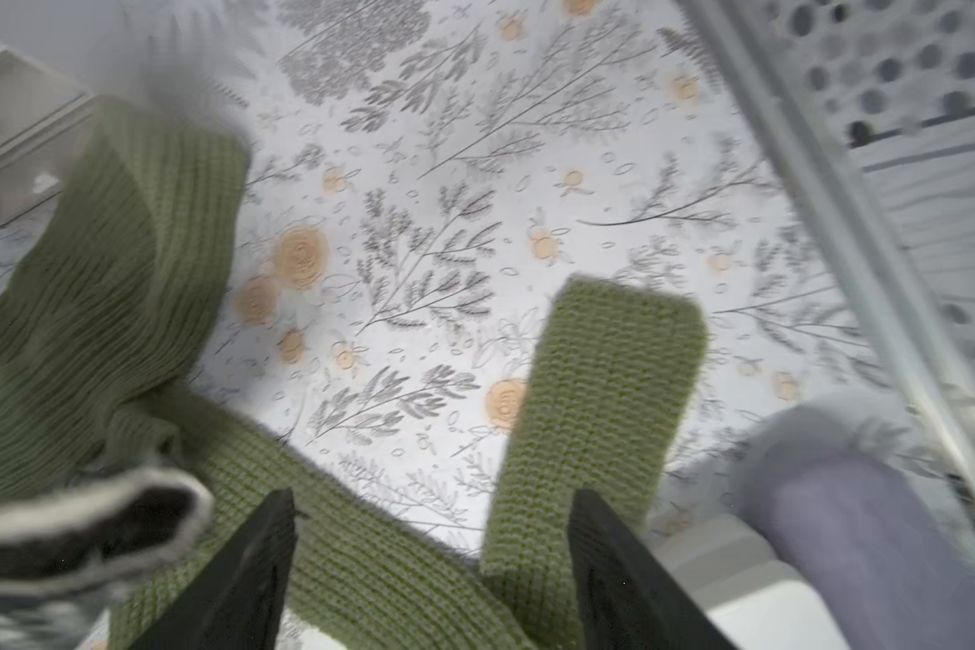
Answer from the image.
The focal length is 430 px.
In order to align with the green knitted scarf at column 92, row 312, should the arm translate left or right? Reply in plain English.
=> Left, I think.
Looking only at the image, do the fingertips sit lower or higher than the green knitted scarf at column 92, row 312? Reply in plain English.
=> The fingertips are lower in the image.
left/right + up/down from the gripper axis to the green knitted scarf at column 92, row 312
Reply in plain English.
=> Move 24.8 centimeters left and 7.4 centimeters down.
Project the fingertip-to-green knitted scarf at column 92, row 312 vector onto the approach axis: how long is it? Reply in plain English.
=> That'd be 19.8 centimeters.
